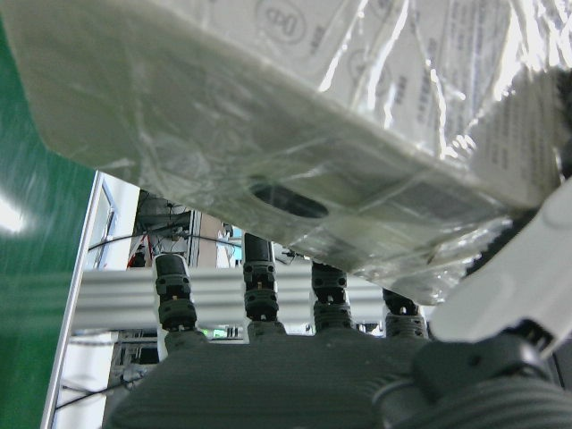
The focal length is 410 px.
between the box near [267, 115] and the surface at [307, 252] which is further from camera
the surface at [307, 252]
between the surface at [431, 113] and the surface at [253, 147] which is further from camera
the surface at [253, 147]
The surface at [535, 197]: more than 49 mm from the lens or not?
yes
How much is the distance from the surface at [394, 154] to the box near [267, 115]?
32 mm
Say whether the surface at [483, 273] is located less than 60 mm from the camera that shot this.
no
